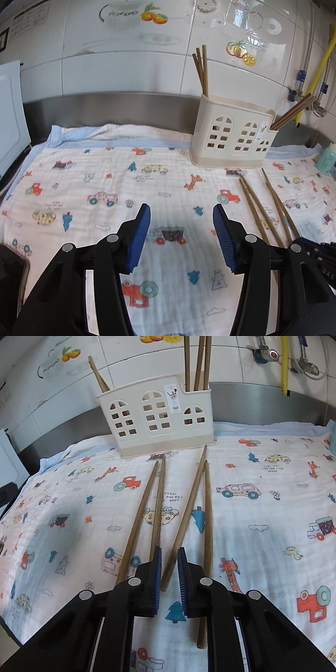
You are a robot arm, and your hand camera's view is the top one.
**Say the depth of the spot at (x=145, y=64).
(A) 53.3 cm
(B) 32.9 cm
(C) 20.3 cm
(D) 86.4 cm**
B

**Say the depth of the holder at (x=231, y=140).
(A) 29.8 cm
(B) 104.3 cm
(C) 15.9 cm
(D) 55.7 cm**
A

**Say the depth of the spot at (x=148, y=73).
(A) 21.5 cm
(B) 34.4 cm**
B

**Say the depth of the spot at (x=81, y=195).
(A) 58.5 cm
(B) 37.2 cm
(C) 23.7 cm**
C

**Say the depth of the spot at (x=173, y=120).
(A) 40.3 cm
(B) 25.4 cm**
A

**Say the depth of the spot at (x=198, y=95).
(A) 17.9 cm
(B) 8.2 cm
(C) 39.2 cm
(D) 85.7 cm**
C

